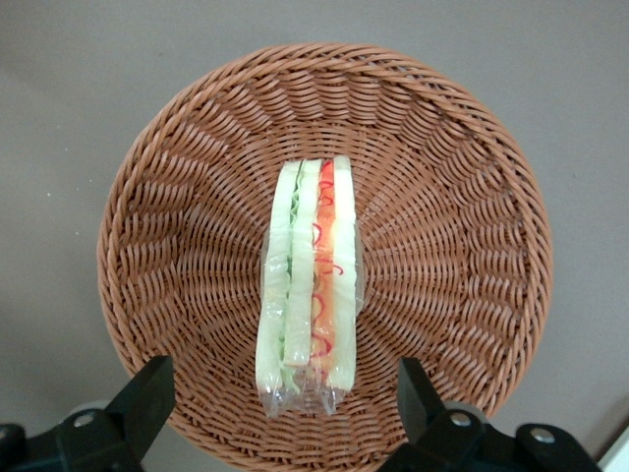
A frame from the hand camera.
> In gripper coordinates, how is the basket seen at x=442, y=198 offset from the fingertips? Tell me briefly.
Should be 10.4 cm right, 6.4 cm up and 12.5 cm forward.
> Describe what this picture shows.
A sandwich in clear plastic wrapping lies in a round brown wicker basket on a grey surface, with two black gripper fingers at the bottom of the view.
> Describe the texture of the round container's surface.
It has a woven wicker texture with a braided rim.
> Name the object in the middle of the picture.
It is a sandwich wrapped in clear plastic.
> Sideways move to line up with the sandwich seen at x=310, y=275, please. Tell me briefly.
About 0.9 cm right.
